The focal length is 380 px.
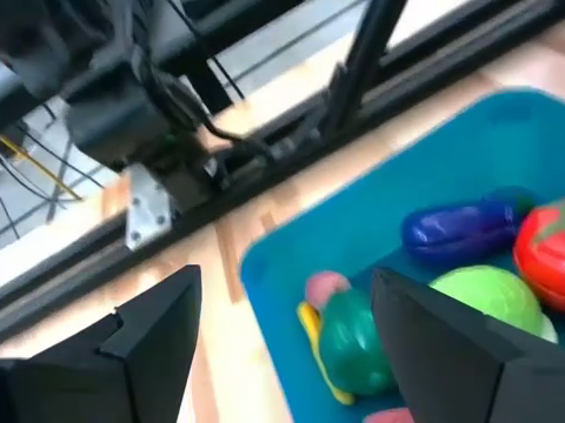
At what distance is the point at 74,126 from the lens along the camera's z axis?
0.26 metres

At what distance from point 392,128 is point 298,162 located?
9.7 cm

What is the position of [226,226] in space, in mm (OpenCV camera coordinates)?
(-58, 15, 385)

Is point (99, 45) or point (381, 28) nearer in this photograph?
point (99, 45)

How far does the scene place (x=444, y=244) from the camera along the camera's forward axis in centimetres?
23.0

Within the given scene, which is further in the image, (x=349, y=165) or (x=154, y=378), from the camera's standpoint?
(x=349, y=165)

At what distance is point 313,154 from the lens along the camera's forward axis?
0.39 metres

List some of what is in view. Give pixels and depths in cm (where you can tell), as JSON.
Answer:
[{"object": "purple eggplant", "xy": [458, 223], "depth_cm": 23.0}, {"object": "teal tupperware", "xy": [343, 229]}, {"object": "light green fruit", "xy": [484, 294]}]

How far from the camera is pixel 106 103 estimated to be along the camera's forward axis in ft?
0.84

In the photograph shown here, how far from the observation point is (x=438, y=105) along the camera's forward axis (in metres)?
0.38

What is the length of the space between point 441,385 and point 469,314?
0.01m

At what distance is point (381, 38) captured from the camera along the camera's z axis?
333 mm

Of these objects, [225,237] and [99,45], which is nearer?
[99,45]

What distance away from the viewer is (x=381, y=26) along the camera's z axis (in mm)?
326

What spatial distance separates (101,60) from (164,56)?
1.108 ft

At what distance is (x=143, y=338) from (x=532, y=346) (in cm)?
6.4

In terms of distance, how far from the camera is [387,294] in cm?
9.5

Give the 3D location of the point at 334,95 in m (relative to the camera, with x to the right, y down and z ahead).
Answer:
(0.049, -0.111, 0.373)
